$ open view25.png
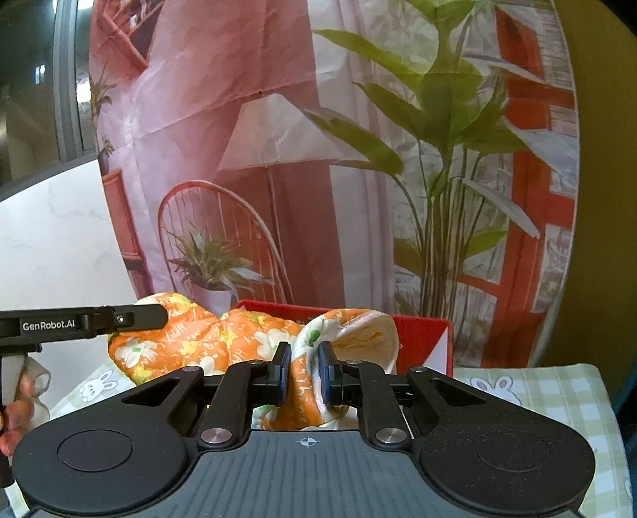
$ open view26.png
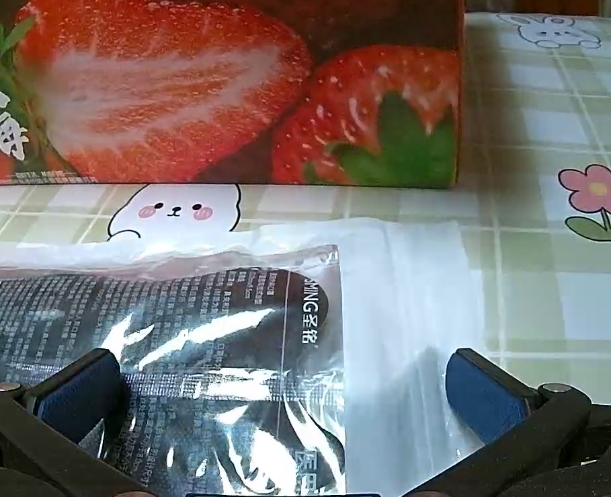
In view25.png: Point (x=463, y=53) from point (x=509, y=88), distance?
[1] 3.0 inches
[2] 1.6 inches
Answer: [1] 3.0 inches
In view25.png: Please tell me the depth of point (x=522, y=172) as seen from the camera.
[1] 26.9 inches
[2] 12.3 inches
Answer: [2] 12.3 inches
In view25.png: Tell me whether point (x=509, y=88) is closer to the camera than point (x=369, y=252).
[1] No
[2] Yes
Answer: [2] Yes
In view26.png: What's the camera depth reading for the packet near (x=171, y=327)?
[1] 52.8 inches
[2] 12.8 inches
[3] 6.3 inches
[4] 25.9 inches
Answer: [3] 6.3 inches
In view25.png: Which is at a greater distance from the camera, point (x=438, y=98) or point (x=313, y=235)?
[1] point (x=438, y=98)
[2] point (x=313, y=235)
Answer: [2] point (x=313, y=235)
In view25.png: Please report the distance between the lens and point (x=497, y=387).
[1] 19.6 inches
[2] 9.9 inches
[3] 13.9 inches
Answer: [3] 13.9 inches
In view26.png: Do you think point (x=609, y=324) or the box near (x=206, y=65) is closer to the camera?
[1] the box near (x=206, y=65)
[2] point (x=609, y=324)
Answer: [2] point (x=609, y=324)
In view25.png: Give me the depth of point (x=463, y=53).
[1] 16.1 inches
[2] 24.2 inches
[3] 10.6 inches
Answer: [3] 10.6 inches
